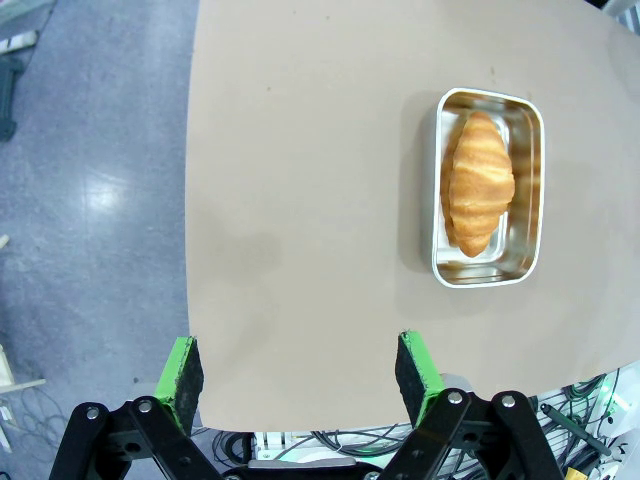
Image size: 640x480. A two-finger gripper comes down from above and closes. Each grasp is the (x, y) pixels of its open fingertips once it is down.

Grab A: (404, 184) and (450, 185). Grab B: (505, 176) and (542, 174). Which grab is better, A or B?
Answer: B

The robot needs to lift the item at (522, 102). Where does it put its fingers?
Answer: [[474, 76], [477, 121]]

